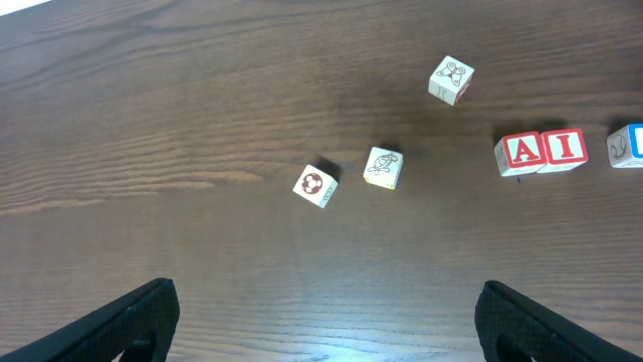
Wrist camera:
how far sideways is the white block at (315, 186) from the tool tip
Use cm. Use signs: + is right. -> -0.8
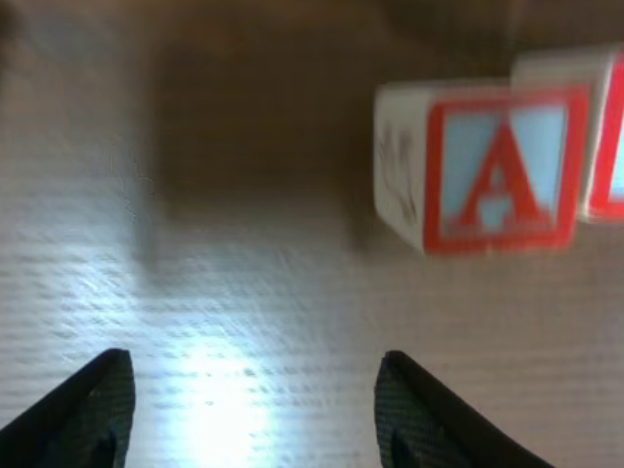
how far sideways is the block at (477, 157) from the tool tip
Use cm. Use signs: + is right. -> +4.0
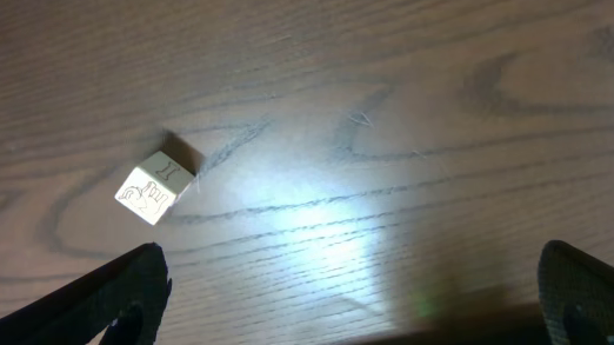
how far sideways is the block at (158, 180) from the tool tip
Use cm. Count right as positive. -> -11.9
